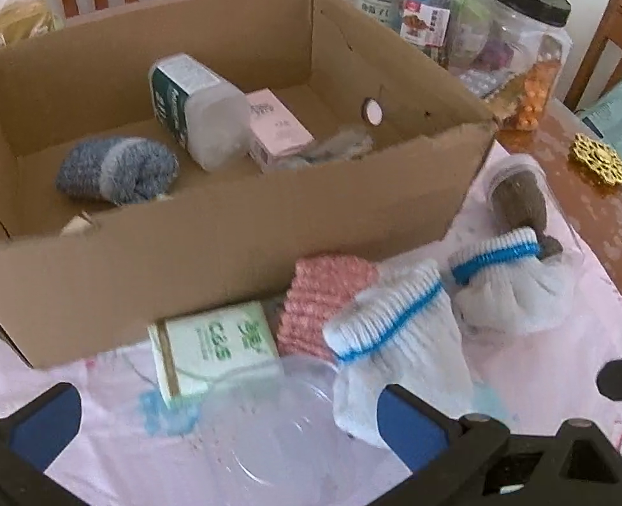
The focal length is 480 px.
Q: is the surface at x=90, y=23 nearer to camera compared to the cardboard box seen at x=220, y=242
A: No.
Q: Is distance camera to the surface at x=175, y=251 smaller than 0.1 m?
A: No.
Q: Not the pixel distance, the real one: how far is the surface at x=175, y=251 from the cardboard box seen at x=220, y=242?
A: Just about 2.2 cm.
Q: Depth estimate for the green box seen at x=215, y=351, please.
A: Roughly 23.8 cm.
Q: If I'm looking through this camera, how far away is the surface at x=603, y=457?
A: Somewhere near 7.6 cm.
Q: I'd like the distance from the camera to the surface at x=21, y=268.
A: The surface at x=21, y=268 sits about 16.9 cm away.
